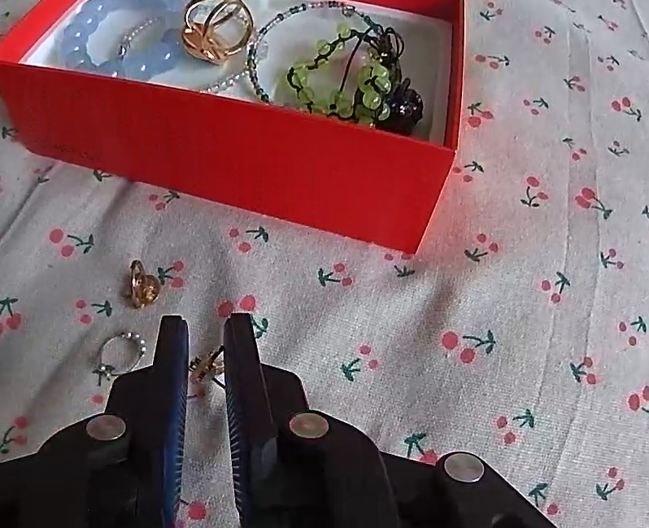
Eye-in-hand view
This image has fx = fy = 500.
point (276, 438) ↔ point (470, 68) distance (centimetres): 21.3
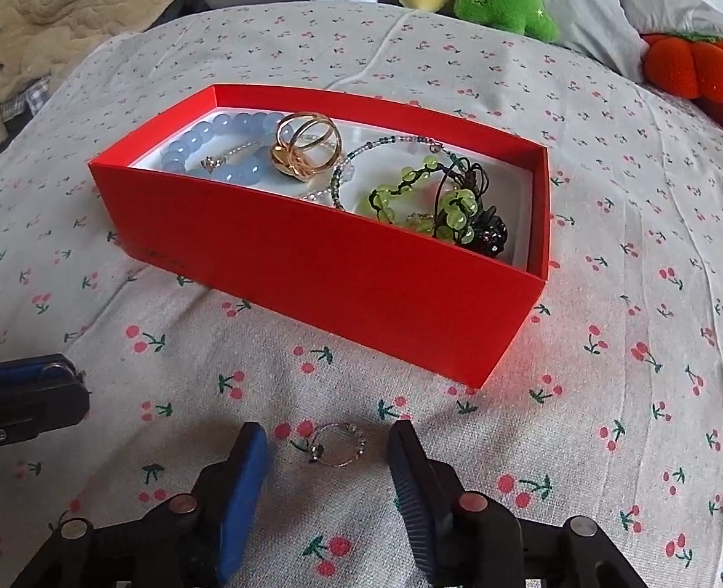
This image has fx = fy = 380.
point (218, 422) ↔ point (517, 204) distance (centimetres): 13.7
